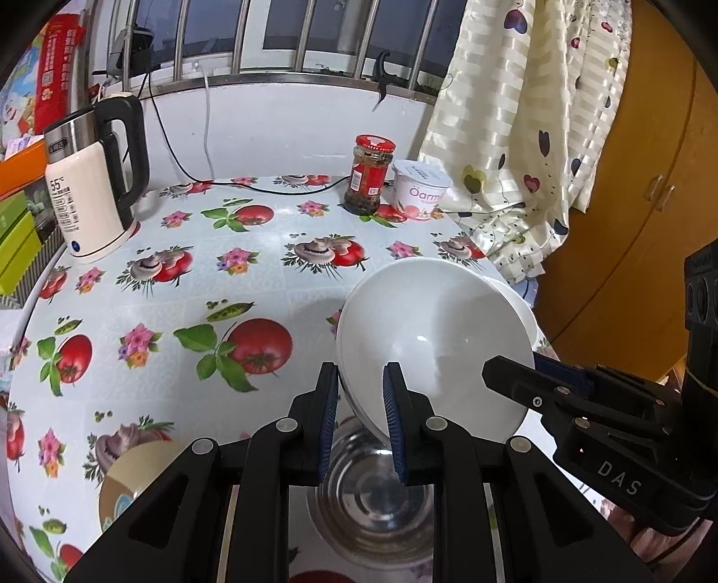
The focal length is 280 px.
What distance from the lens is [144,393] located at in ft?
0.64

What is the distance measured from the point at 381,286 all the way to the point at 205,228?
35.3cm

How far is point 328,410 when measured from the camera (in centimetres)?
8.7

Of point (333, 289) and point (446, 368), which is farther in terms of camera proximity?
point (333, 289)

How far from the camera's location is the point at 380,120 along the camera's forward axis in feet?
1.97

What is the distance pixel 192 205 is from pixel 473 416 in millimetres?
516

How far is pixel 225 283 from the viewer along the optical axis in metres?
0.31

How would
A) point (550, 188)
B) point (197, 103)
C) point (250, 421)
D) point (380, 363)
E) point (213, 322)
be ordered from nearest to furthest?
point (380, 363) → point (250, 421) → point (213, 322) → point (197, 103) → point (550, 188)

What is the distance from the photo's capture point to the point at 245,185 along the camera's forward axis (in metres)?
0.48

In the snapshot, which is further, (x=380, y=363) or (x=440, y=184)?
(x=440, y=184)

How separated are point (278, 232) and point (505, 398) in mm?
369

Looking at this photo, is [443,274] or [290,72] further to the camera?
[290,72]

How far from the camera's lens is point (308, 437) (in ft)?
0.24

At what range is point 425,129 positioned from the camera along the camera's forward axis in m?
0.64

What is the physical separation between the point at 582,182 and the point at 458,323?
94.8 centimetres

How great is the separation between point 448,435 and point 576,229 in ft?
3.50

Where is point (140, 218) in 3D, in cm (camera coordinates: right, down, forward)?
(-39.2, -13.5, 37.5)

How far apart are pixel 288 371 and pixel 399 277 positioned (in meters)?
0.15

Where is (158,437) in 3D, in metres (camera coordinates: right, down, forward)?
(-0.178, 0.128, 0.173)

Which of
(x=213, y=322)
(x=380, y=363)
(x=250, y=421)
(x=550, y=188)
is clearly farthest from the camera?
(x=550, y=188)

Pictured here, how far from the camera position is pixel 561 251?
2.756ft

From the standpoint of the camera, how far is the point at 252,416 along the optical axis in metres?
0.21

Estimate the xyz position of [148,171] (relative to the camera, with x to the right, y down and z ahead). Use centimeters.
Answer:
(-30.3, -17.7, 28.9)
